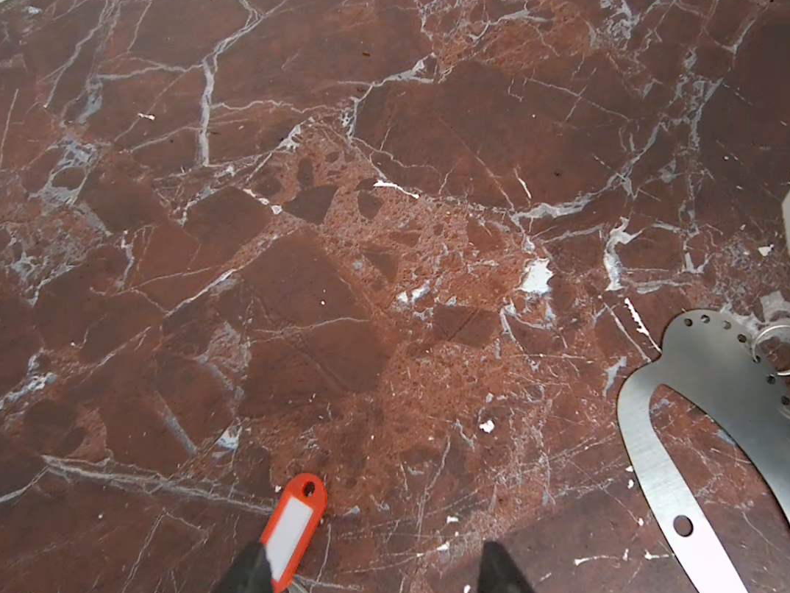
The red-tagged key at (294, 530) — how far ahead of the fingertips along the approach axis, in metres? 0.088 metres
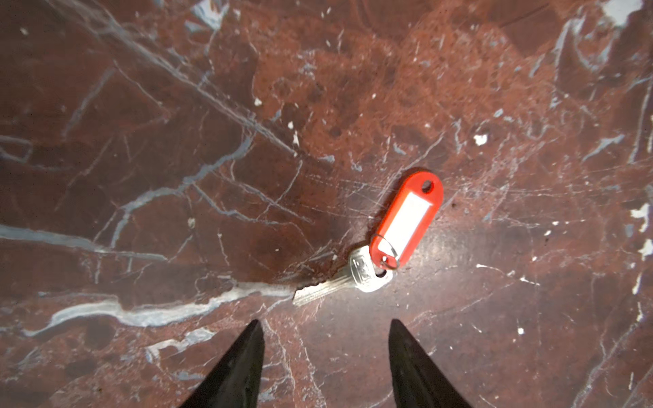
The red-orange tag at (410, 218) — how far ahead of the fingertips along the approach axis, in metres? 0.033 metres
